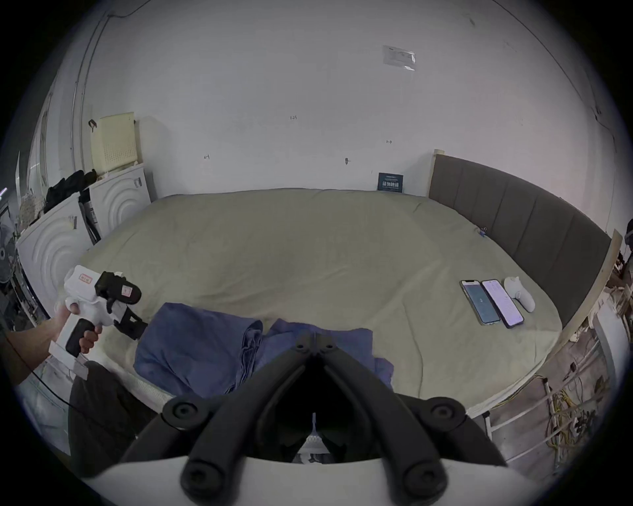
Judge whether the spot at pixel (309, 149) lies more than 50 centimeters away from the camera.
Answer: Yes
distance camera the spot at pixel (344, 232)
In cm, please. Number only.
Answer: 60.5
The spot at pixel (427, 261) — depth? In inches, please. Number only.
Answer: 18.4
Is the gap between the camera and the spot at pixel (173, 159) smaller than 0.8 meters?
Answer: No
